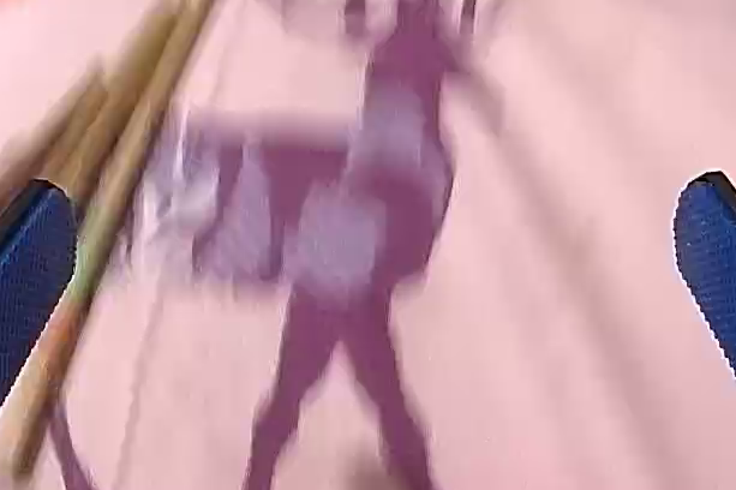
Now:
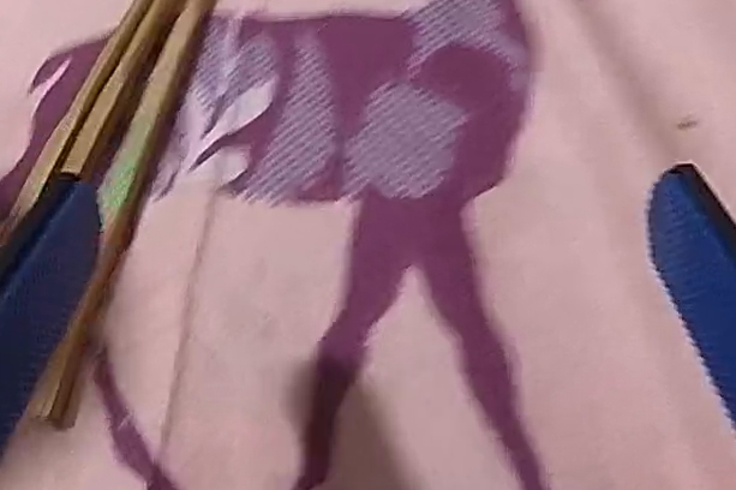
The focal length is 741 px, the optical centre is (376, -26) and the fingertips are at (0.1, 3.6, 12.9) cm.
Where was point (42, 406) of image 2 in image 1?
[5, 448]
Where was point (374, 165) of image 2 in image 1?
[306, 259]
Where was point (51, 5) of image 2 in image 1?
[13, 94]
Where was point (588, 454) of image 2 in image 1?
out of view
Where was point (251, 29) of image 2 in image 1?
[200, 128]
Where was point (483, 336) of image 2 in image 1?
[400, 411]
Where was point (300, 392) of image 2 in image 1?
[238, 455]
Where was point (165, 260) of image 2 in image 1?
[117, 336]
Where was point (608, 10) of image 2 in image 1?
[521, 126]
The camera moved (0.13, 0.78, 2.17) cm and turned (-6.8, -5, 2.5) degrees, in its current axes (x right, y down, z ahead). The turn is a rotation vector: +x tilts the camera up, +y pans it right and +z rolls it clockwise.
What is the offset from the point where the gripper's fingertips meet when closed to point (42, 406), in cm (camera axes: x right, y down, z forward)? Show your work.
Same point in image 1: (5, 448)
Lens distortion: too large to triangulate
Estimated depth ≈ 13.1 cm
Right of the camera ≈ -7.4 cm
Down from the camera ≈ 9.6 cm
Offset = (right, down, depth) - fingertips = (-7.4, 9.6, 13.1) - (0.1, 3.6, 12.9) = (-7.5, 6.0, 0.2) cm
Between the fingers? no
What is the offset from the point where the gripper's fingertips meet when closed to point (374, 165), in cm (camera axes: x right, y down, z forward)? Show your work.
Same point in image 1: (306, 259)
Lens distortion: too large to triangulate
Estimated depth ≈ 16.5 cm
Right of the camera ≈ 0.0 cm
Down from the camera ≈ 4.4 cm
Offset = (right, down, depth) - fingertips = (0.0, 4.4, 16.5) - (0.1, 3.6, 12.9) = (-0.1, 0.8, 3.6) cm
Between the fingers? no
